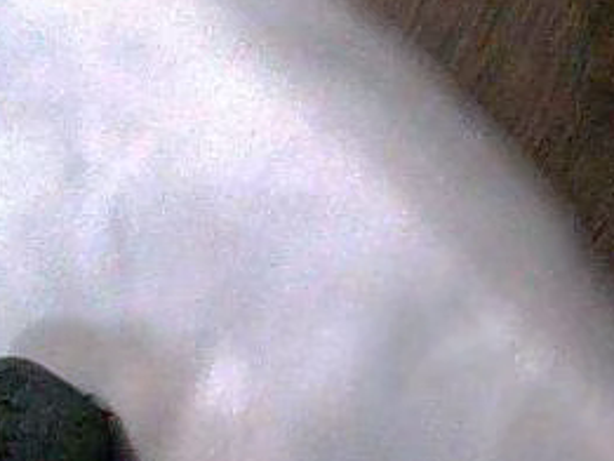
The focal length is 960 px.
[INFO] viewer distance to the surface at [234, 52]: 102 mm
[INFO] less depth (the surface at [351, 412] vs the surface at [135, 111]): the surface at [351, 412]
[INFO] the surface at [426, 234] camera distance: 91 mm
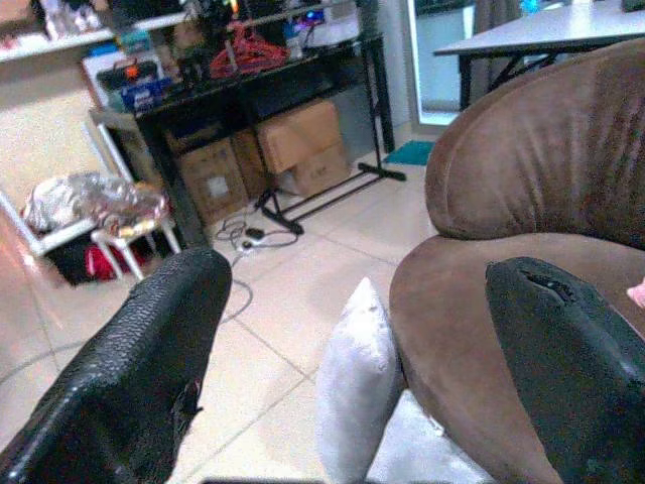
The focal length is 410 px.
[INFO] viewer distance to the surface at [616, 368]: 62 mm
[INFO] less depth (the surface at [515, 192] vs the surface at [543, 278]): the surface at [543, 278]
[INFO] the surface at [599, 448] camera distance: 64 mm
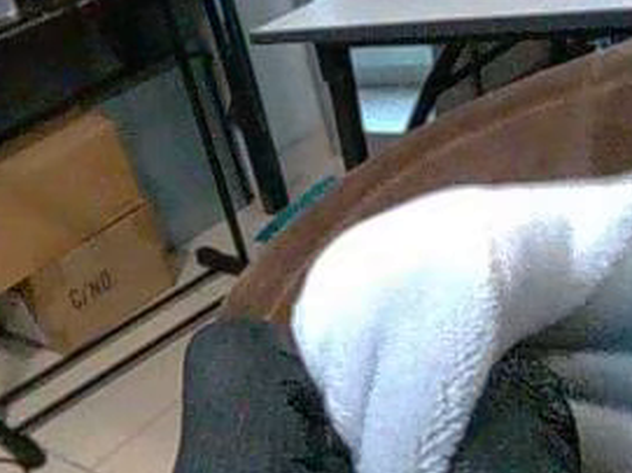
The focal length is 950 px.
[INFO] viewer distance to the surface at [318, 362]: 74 mm
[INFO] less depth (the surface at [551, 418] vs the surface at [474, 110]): the surface at [551, 418]
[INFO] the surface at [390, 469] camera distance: 66 mm
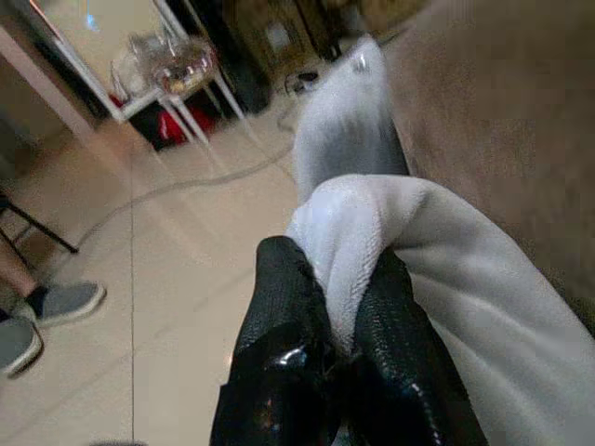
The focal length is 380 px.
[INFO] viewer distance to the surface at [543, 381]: 87 mm
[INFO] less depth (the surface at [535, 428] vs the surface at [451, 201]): the surface at [535, 428]
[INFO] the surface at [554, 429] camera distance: 83 mm
